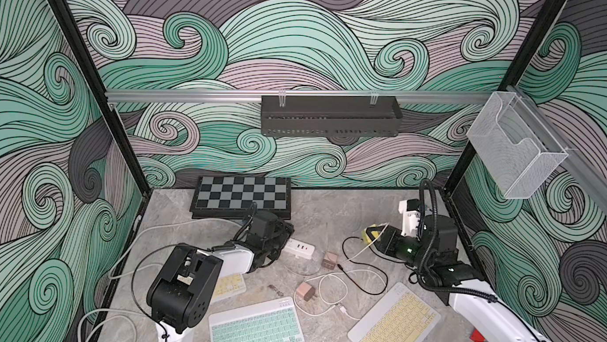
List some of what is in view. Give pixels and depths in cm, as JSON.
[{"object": "black charging cable", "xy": [350, 237], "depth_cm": 108.6}, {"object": "yellow charger adapter", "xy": [367, 239], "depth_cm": 82.2}, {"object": "green wireless keyboard", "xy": [249, 332], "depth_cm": 88.0}, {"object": "pink charger adapter", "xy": [305, 291], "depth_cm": 94.0}, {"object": "black chessboard", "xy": [211, 197], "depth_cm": 116.6}]
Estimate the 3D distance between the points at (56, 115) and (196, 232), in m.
0.515
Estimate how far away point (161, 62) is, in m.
0.907
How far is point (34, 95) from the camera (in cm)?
72.9
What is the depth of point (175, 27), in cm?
84.9
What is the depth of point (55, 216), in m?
0.793
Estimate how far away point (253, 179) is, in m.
1.226
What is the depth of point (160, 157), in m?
1.176
